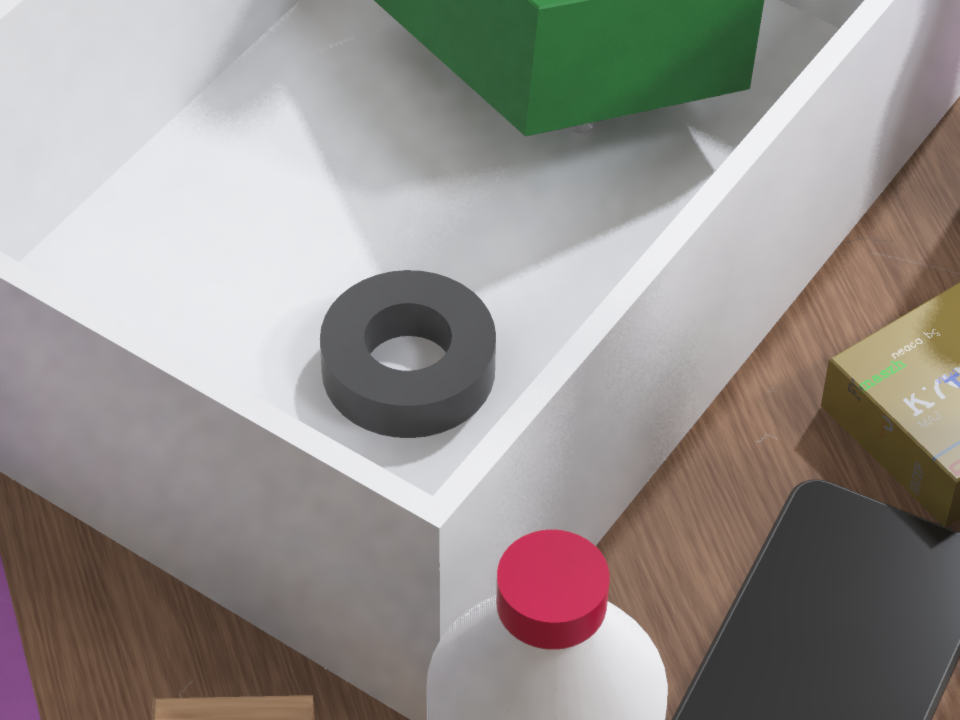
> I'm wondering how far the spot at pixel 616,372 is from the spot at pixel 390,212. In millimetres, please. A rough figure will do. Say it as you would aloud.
One hundred ninety-two millimetres.
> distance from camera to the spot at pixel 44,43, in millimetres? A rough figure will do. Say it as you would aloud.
Nine hundred fifty millimetres.
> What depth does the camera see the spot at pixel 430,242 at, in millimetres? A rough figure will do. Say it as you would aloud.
One thousand twelve millimetres.
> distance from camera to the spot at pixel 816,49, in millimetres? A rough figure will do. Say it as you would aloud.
One thousand eighty-one millimetres.
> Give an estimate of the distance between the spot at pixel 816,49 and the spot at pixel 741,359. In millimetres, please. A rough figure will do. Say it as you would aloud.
One hundred seventy-one millimetres.
